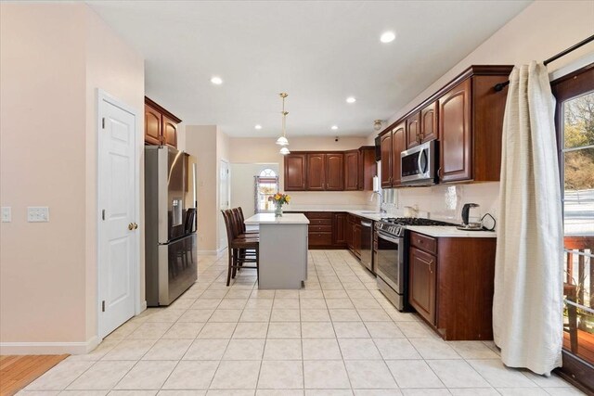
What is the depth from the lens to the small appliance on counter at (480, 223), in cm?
269.1
